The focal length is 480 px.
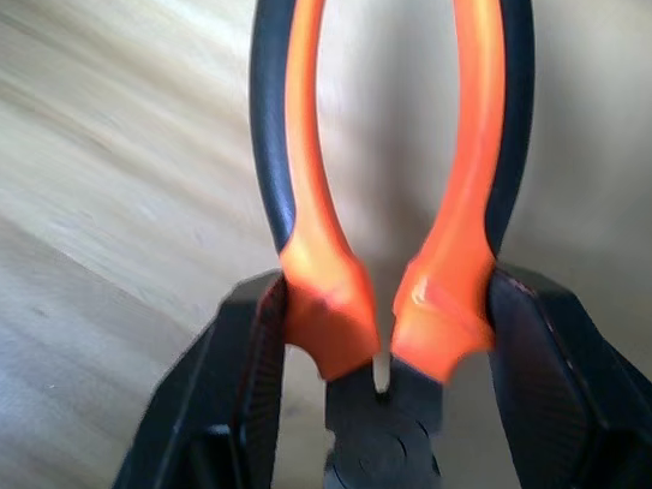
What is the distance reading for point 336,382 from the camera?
0.288 ft

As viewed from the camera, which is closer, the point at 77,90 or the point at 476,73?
the point at 476,73

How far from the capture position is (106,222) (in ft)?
0.455

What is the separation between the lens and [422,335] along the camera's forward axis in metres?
0.084

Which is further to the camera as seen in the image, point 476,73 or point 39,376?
point 39,376

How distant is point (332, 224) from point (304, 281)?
11mm

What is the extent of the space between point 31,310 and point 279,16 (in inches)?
4.20

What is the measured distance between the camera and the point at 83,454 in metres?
0.126

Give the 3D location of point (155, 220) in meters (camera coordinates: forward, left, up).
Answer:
(0.140, 0.050, 0.007)

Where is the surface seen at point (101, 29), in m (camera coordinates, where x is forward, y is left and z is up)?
(0.150, 0.072, 0.069)

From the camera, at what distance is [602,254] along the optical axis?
13.8 cm

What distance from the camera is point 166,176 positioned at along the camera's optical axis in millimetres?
142

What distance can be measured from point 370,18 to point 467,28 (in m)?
0.072

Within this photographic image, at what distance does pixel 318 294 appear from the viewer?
0.085 meters

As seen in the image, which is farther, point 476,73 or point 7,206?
point 7,206

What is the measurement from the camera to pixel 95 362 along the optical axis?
0.131m

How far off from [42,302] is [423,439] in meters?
0.111

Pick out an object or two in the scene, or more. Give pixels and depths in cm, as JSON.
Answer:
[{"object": "pliers", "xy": [442, 256], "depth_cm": 8.3}]
